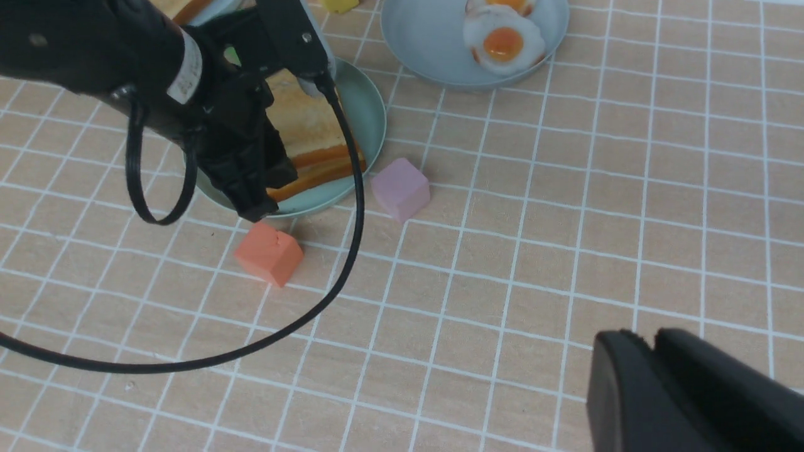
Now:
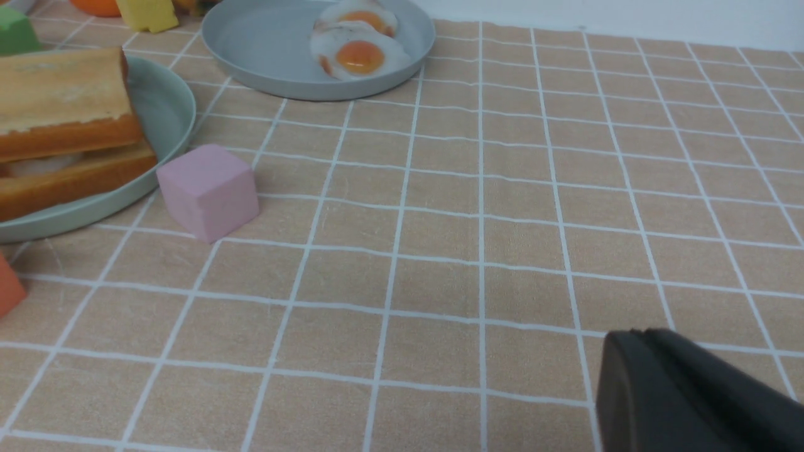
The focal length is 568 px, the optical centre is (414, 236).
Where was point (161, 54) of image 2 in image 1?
[350, 39]
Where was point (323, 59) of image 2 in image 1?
[473, 49]
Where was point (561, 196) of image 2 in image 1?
[649, 191]
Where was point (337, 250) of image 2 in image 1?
[481, 233]
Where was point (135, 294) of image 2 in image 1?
[363, 258]
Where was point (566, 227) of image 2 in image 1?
[646, 221]
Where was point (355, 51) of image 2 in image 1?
[499, 39]
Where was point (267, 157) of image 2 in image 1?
[433, 150]
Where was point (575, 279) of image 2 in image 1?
[643, 266]
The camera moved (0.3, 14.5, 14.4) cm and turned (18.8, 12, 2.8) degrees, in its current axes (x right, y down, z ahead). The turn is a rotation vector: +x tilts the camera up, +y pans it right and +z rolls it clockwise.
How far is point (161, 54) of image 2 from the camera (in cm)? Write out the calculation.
Match in image 1: (350, 39)
Lens distortion: small
Corrected for the turn = (350, 39) rotated by (-18.8, -12, -2.8) degrees = (226, 235)
Disparity in y = 235 - 54 = 181 px
Pixels from centre = 235 - 236 = -1 px
Depth = (focal length * move down - pixels from centre * move ahead) / disparity = (568 * 14.5 - (-1) * 14.4) / 181 = (8236 - (-14.4)) / 181 = 8250.4 / 181 = 45.6 cm
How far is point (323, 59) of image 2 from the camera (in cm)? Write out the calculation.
Match in image 1: (473, 49)
Lens distortion: small
Corrected for the turn = (473, 49) rotated by (-18.8, -12, -2.8) degrees = (348, 243)
Disparity in y = 243 - 59 = 184 px
Pixels from centre = 243 - 236 = 7 px
Depth = (focal length * move down - pixels from centre * move ahead) / disparity = (568 * 14.5 - 7 * 14.4) / 184 = (8236 - 100.8) / 184 = 8135.2 / 184 = 44.2 cm
